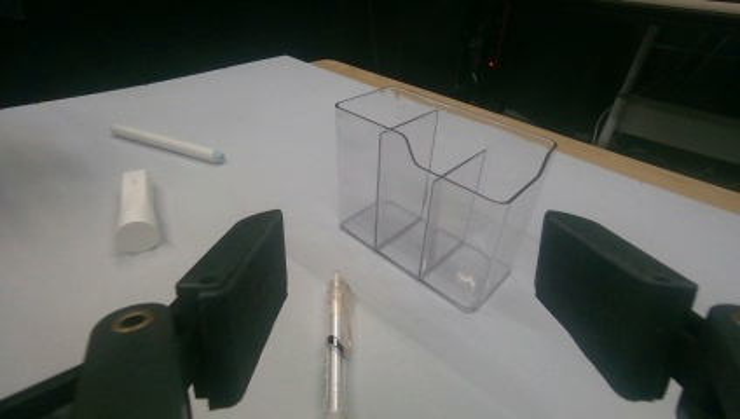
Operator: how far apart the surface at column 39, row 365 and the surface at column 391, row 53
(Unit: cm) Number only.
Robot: 157.4
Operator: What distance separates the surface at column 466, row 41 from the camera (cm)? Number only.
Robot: 191.1
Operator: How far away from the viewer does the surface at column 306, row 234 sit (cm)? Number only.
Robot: 29.6
